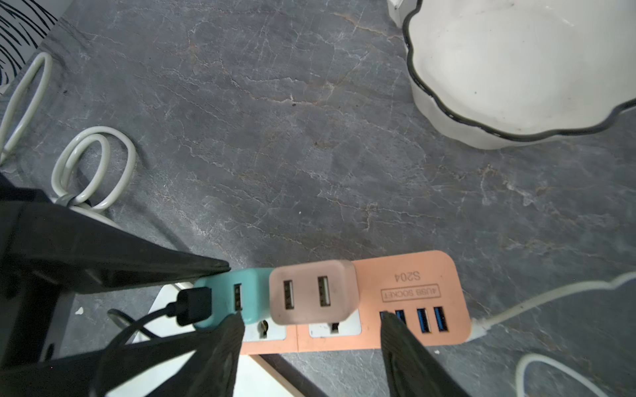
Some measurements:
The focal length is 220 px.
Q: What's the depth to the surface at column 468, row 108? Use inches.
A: 7
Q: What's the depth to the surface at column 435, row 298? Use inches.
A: 5
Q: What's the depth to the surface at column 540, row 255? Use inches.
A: 6
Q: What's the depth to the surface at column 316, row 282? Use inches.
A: 4
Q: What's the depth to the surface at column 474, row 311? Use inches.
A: 6
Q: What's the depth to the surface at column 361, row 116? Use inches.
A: 8
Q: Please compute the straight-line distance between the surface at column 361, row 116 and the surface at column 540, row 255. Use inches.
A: 6
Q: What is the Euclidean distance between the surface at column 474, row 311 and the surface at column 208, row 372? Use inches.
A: 7
